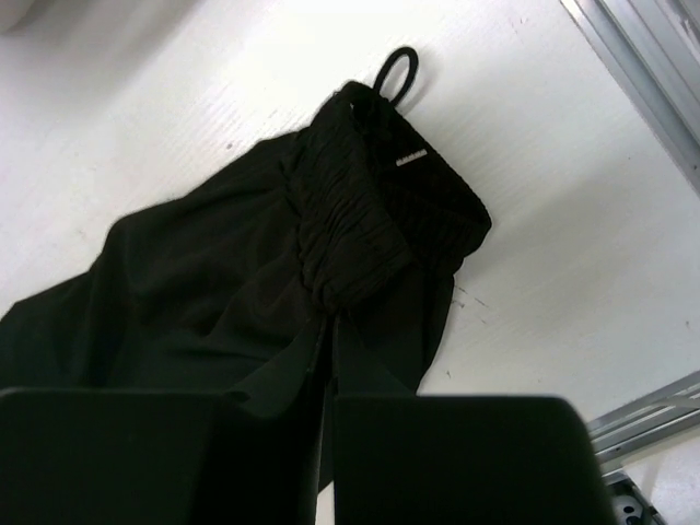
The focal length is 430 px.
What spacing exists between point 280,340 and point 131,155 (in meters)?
0.165

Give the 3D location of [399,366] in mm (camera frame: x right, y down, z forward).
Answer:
(32, 63, 276)

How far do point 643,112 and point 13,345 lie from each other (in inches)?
19.08

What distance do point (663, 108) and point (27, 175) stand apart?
0.423 meters

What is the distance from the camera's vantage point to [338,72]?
0.248 m

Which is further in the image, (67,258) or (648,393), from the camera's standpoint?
(67,258)

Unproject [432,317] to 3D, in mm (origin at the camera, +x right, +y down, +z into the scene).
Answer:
(52, 31, 270)

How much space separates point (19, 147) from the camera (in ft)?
1.011

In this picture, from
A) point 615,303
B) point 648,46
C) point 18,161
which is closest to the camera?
point 648,46

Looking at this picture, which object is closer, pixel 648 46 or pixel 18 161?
pixel 648 46

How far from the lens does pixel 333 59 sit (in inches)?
9.70

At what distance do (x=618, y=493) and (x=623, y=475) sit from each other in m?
0.014

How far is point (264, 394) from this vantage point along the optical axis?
76mm

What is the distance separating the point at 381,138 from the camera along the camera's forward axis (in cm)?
23.8

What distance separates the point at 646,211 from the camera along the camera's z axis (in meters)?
0.240

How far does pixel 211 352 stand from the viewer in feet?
0.962

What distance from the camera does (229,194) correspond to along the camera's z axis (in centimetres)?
27.7
